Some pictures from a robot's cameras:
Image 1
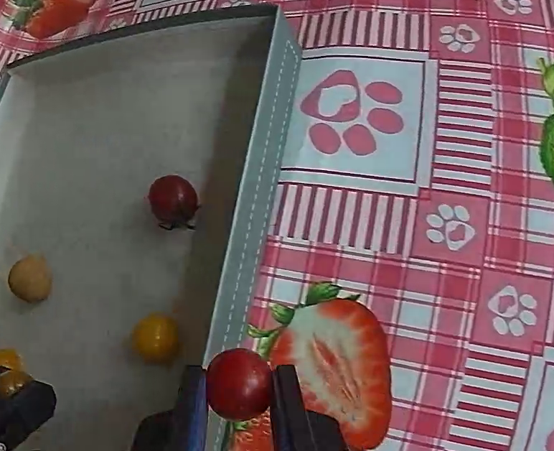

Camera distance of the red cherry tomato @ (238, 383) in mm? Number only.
112

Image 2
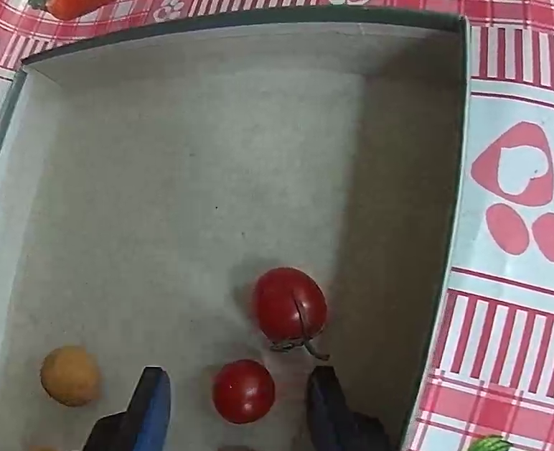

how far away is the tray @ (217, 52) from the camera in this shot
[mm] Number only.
162

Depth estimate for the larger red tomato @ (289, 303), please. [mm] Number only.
124

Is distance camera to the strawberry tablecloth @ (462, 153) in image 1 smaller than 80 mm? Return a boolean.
False

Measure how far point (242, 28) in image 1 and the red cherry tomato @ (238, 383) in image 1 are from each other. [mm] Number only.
163

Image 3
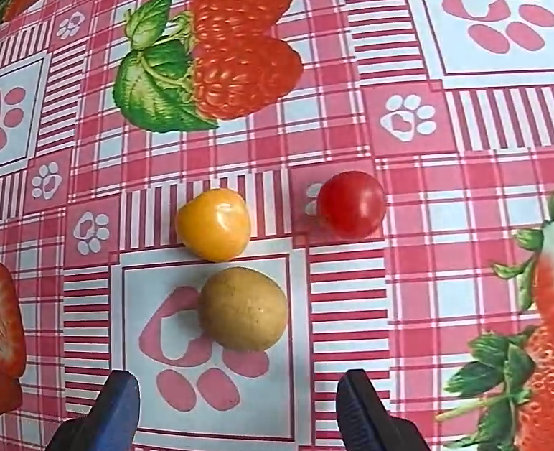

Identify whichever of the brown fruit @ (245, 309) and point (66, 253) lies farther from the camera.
point (66, 253)

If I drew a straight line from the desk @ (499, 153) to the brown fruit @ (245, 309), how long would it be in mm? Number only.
99

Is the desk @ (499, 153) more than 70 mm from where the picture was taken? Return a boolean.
True

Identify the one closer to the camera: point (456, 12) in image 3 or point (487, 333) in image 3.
point (487, 333) in image 3

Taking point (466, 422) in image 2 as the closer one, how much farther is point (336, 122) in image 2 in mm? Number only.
36

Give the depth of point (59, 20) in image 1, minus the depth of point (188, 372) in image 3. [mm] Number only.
160

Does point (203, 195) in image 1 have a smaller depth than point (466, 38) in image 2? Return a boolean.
False

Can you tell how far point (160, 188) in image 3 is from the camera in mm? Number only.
164

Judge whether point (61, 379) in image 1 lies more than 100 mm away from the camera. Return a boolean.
True

